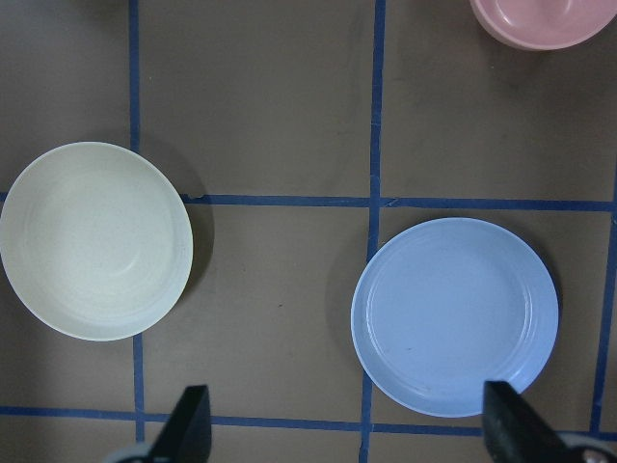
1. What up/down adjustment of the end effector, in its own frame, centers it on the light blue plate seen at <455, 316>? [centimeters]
Go 6.2 cm down.
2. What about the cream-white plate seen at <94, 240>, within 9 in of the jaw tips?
no
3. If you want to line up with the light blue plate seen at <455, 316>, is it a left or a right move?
Right for the light blue plate seen at <455, 316>.
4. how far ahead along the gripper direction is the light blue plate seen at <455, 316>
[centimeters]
Roughly 29.4 cm.
